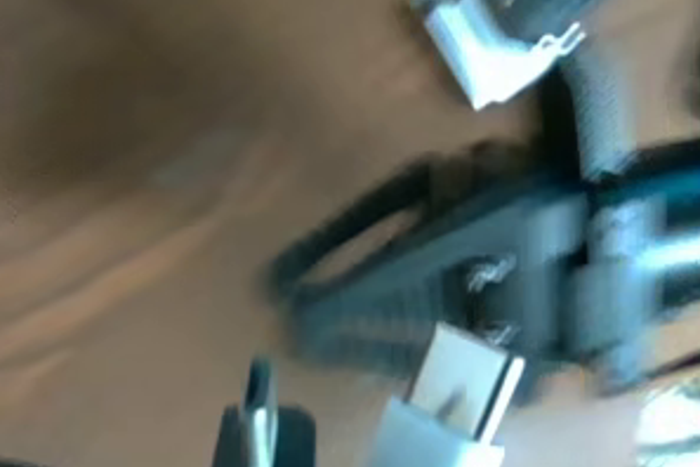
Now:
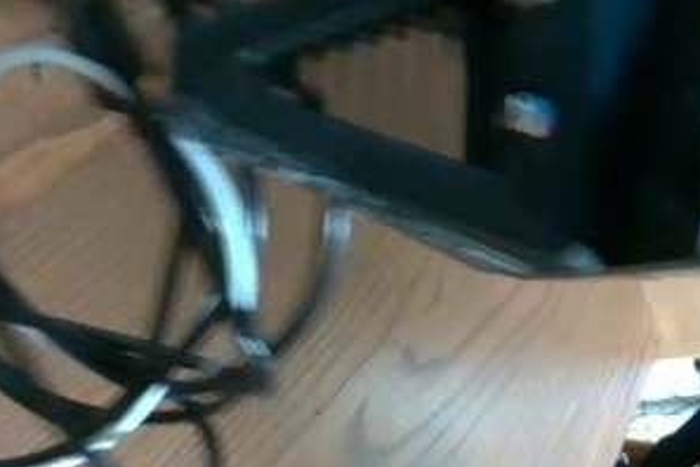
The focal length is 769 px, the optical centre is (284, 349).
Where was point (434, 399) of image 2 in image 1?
hidden
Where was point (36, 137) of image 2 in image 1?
[170, 233]
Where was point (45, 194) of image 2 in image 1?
[180, 273]
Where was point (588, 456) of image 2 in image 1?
out of view
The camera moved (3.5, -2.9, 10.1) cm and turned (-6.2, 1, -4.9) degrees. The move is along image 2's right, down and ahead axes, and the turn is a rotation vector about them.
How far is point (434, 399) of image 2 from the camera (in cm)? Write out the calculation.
In image 1: hidden, so can't triangulate
Depth ≈ 48.5 cm
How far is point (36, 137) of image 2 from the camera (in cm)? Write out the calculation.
In image 1: (170, 233)
Lens distortion: small
Without the rotation = (170, 233) rotated by (6.2, -1, 4.9) degrees = (168, 136)
Shift in x = 168 - 36 = 132 px
Pixels from centre = 168 - 284 = -116 px
Depth = (focal length × move right - pixels from centre × move ahead) / shift = (769 × 3.5 - (-116) × 10.1) / 132 = (2691.5 - (-1171.6)) / 132 = 3863.1 / 132 = 29.3 cm
